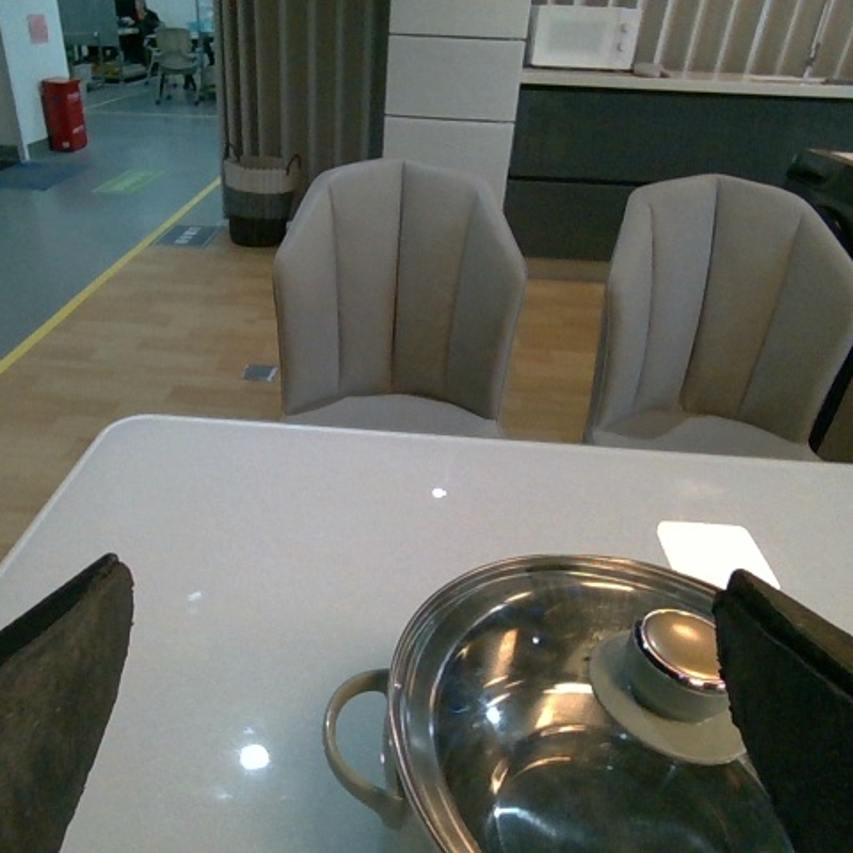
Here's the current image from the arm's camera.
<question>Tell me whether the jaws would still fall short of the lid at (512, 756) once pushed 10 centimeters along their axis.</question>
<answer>Yes.</answer>
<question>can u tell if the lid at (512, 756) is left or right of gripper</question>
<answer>Right.</answer>
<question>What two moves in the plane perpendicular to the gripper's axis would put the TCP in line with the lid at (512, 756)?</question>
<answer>Right by 8.1 centimeters, down by 28.7 centimeters.</answer>
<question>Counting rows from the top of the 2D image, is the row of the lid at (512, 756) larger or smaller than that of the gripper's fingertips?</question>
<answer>Larger.</answer>
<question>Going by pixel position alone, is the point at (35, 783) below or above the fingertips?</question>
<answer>Below.</answer>
